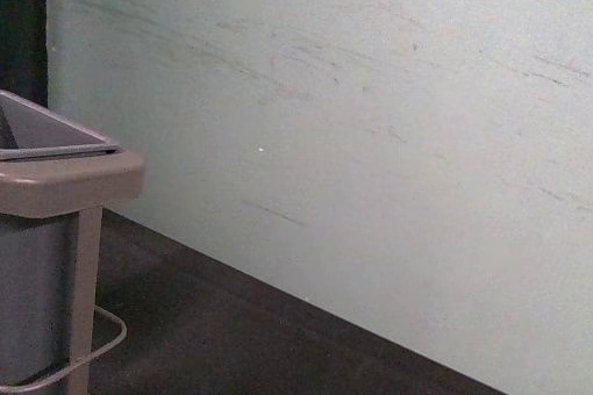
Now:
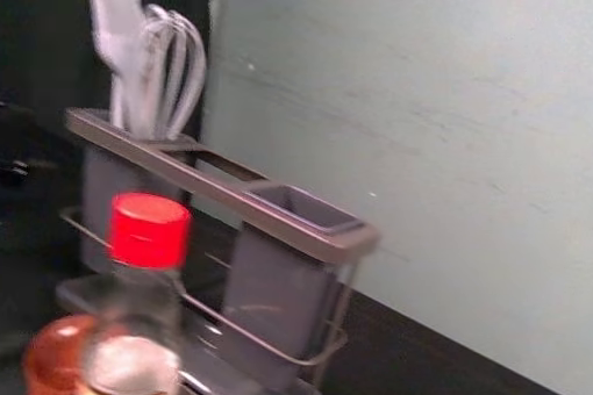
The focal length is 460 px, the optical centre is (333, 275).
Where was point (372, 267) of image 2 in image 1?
[265, 235]
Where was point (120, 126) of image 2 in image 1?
out of view
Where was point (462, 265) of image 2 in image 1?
[364, 228]
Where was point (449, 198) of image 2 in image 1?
[346, 150]
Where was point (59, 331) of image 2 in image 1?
out of view
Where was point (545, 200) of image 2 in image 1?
[451, 150]
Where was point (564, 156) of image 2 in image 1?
[470, 97]
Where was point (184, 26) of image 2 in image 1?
out of view
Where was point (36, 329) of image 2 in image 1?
out of view
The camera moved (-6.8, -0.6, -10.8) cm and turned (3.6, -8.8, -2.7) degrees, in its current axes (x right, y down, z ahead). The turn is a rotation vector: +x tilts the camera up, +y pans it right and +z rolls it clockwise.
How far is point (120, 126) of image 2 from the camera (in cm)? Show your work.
Same point in image 1: out of view, so can't triangulate
Depth ~ 33.4 cm
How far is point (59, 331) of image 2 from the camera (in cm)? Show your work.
Same point in image 1: out of view, so can't triangulate
Depth ~ 31.9 cm
